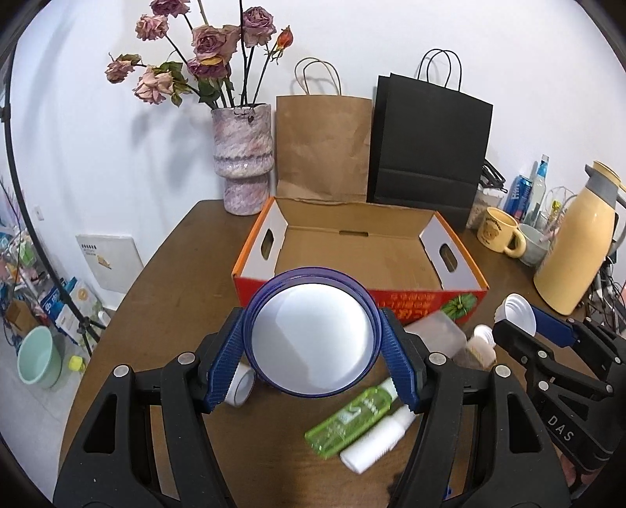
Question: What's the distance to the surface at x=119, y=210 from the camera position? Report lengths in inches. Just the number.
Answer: 24.7

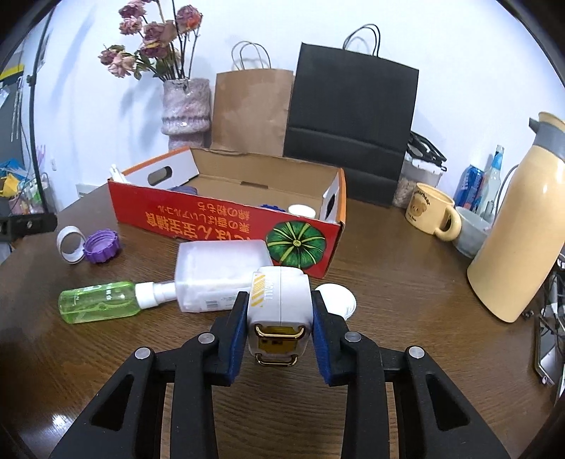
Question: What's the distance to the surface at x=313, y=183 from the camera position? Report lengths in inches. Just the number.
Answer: 15.5

